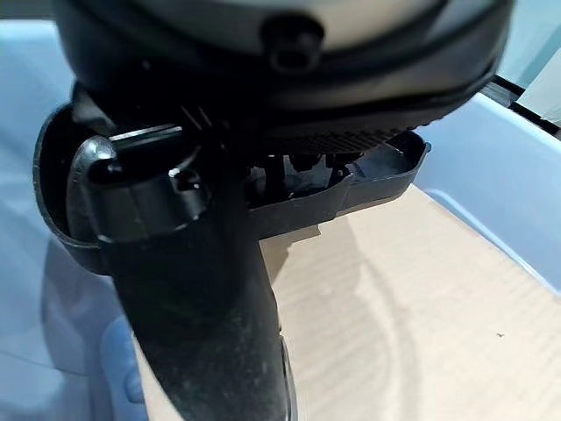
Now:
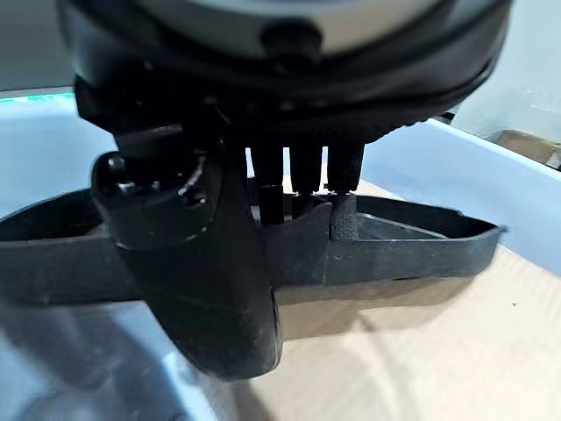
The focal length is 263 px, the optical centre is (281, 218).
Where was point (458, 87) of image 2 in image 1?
on the gripper
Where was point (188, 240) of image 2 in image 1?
on the gripper
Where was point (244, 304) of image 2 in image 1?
on the gripper
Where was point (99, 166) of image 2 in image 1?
on the gripper
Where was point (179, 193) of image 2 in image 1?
on the gripper
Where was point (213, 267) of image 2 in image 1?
on the gripper
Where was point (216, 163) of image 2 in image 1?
on the gripper
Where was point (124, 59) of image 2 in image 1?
on the gripper
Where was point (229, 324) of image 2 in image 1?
on the gripper
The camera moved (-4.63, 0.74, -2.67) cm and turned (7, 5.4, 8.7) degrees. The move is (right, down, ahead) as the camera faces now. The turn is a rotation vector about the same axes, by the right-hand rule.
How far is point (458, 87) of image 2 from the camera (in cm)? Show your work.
Same point in image 1: it moves with the camera, so can't triangulate
Depth ≈ 6.0 cm
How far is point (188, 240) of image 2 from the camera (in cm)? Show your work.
Same point in image 1: it moves with the camera, so can't triangulate
Depth ≈ 5.7 cm
